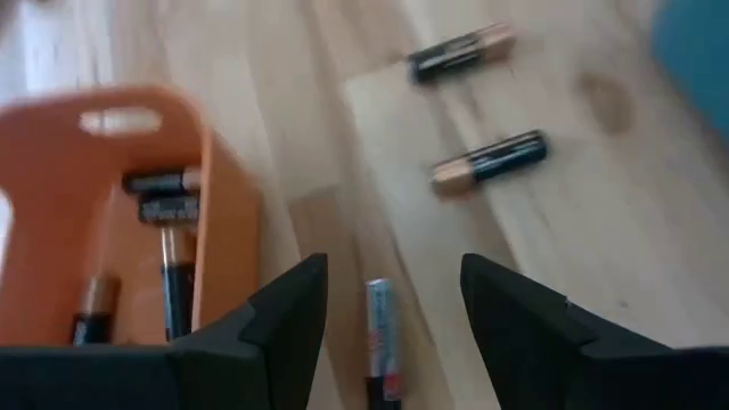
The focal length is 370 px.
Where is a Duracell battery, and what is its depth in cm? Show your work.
Location: (484, 46)
Endpoints: (410, 70), (514, 36)
Size in the image = √((514 − 410)² + (70 − 36)²) = 109 px
Physical size ≈ 5.2 cm
Distance from the camera = focal length × physical size ÷ size in the image = 370 × 5.2 ÷ 109 = 17.7 cm
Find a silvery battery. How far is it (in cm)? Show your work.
Location: (381, 296)
Endpoints: (369, 340), (396, 339)
Size in the image = √((396 − 369)² + (340 − 339)²) = 27 px
Physical size ≈ 1.1 cm
Distance from the camera = focal length × physical size ÷ size in the image = 370 × 1.1 ÷ 27 = 15.1 cm
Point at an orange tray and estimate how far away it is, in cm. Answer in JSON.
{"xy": [80, 238], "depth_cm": 17.2}
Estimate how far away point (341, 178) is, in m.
0.174
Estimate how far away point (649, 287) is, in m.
0.142
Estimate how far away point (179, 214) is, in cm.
16.9
